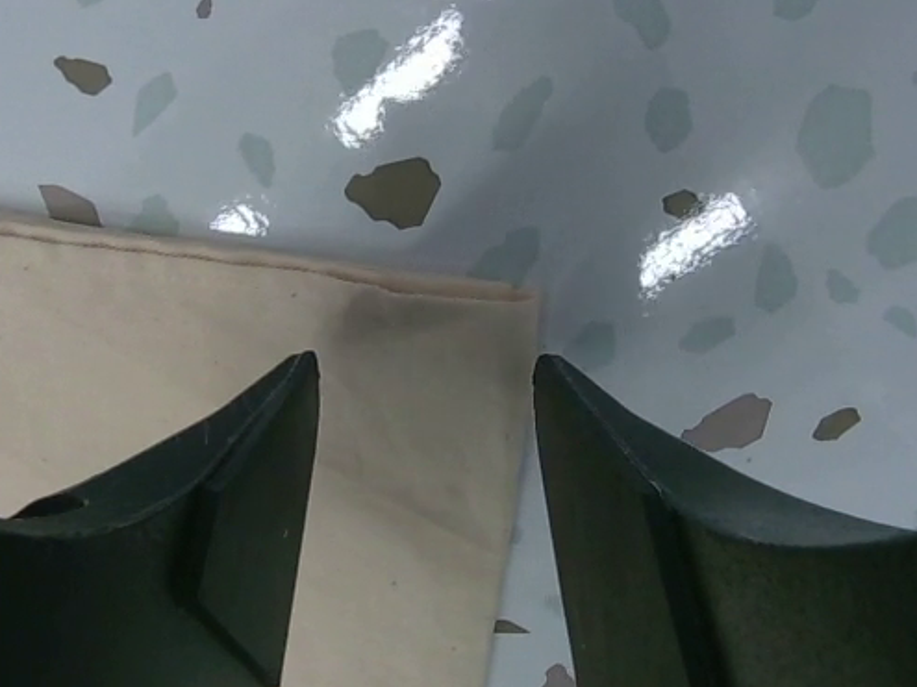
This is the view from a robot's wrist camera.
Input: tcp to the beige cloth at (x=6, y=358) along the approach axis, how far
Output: About 18 mm.
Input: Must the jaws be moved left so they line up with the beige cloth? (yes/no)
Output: yes
